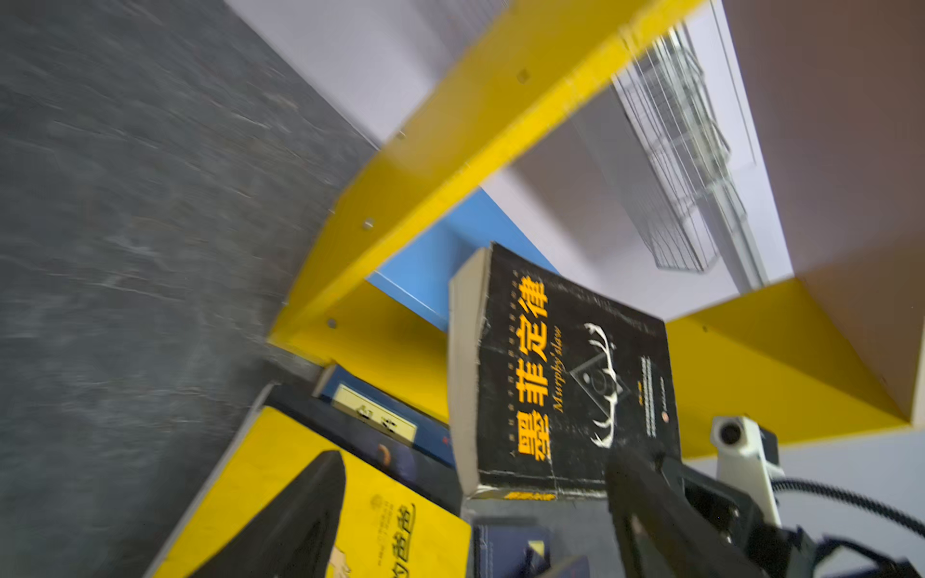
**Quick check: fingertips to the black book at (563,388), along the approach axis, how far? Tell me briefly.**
110 mm from the fingertips.

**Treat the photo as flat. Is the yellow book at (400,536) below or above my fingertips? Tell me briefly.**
In the photo, the yellow book at (400,536) is below the fingertips.

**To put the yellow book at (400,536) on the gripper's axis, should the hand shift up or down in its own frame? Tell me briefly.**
You'd move down.

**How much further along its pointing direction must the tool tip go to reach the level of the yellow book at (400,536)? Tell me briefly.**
The yellow book at (400,536) is 79 mm ahead.

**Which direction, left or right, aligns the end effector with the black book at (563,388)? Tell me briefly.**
I'm going with right.

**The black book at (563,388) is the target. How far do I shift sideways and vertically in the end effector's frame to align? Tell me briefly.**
Move 68 mm to the right and 75 mm down.

